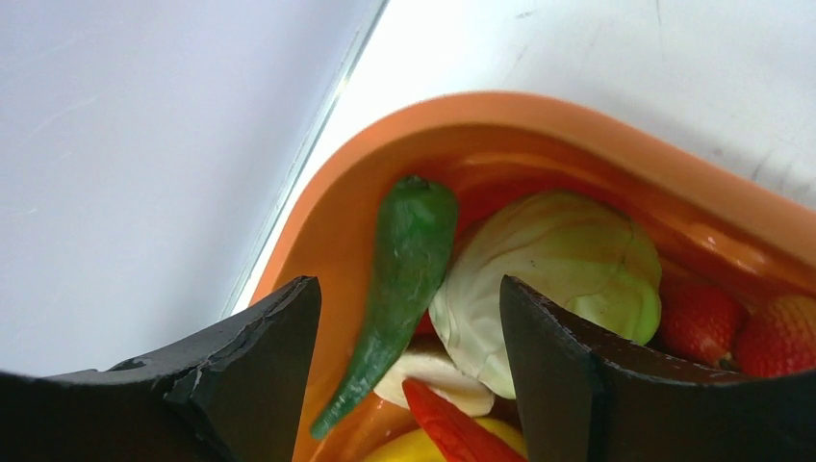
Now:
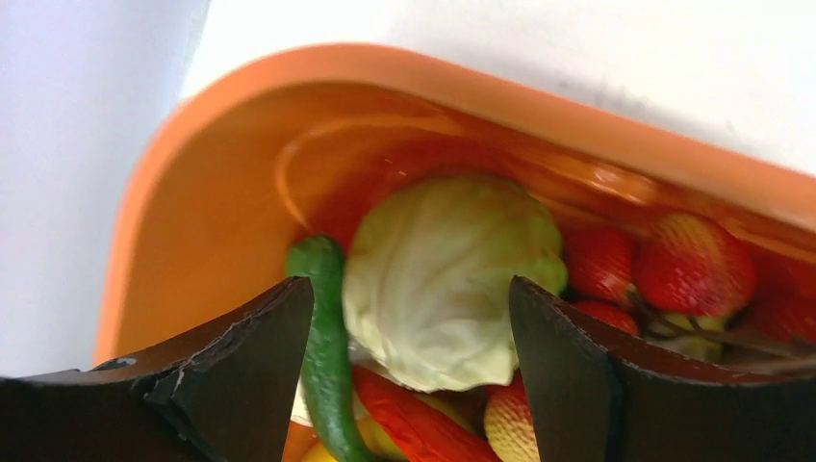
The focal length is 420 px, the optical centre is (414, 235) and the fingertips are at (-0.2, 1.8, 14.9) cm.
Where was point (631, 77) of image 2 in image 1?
[802, 155]
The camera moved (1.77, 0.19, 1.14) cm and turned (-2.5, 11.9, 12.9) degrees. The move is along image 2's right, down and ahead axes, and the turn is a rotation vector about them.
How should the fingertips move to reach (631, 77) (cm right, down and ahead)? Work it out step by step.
Same point in image 1: (802, 155)
Lens distortion: too large to triangulate
Depth by eye ≈ 21.2 cm
Right of the camera ≈ 11.1 cm
Down from the camera ≈ -8.1 cm
Offset = (right, down, depth) - fingertips = (11.1, -8.1, 21.2) - (-0.2, 1.8, 14.9) = (11.3, -9.9, 6.3) cm
Would the fingertips close on that exact spot? no
